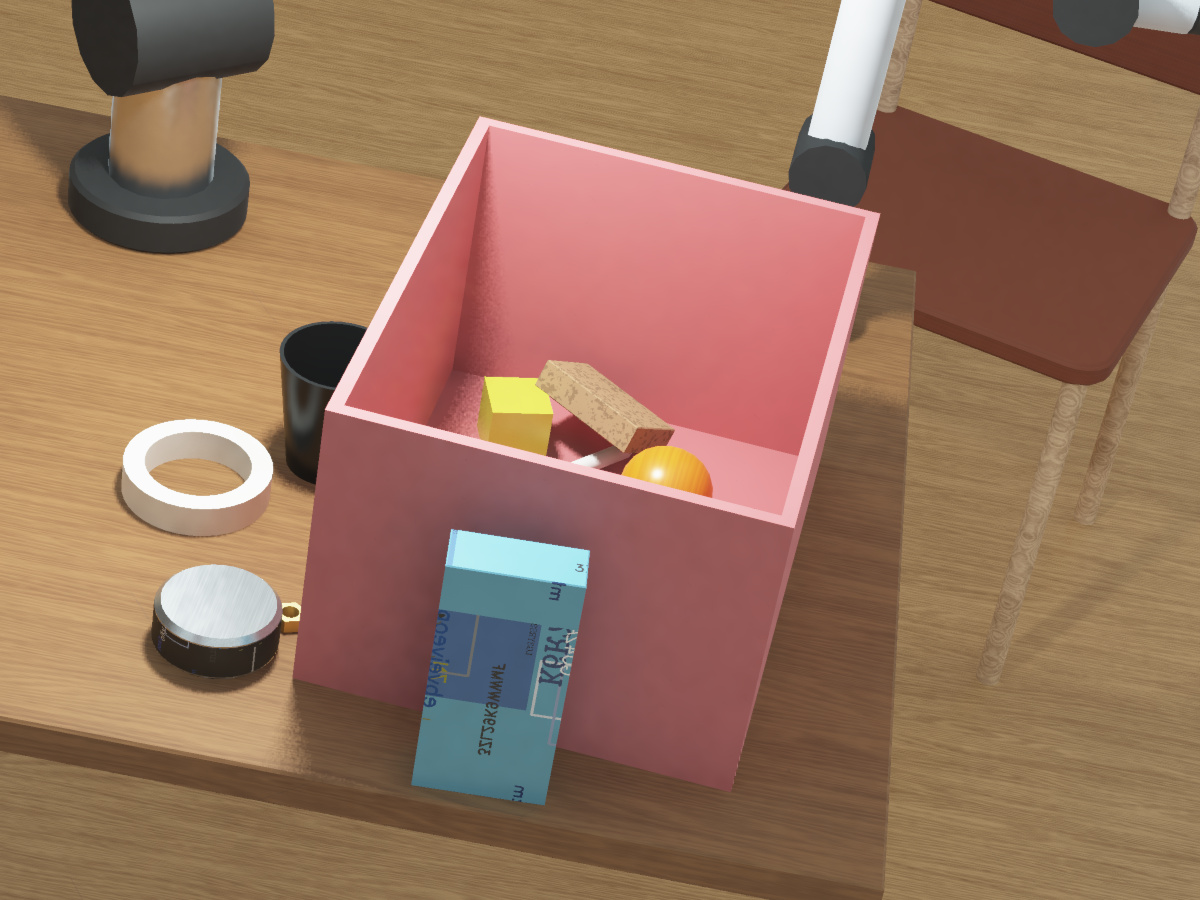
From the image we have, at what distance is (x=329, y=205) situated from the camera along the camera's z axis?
247.0 centimetres

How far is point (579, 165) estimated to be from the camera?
7.140 ft

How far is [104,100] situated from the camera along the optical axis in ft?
14.05

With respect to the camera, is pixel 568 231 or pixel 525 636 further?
pixel 568 231

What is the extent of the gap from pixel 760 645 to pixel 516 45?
2.83m

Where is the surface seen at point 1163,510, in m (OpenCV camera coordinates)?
(0.727, 0.078, 3.858)

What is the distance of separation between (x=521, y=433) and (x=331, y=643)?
11.79 inches

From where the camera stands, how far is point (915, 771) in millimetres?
3367

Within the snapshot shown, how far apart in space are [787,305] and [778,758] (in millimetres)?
377

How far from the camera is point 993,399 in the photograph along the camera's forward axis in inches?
157.79

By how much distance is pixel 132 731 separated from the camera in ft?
6.30

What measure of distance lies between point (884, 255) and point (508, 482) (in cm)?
157.3

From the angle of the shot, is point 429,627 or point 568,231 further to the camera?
point 568,231

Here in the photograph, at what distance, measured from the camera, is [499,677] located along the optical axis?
1.86 metres

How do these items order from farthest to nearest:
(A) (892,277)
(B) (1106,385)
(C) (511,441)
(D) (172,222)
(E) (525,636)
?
(B) (1106,385) → (A) (892,277) → (D) (172,222) → (C) (511,441) → (E) (525,636)

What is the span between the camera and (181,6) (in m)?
2.27

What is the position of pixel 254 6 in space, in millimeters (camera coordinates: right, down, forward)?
(-266, -341, 2302)
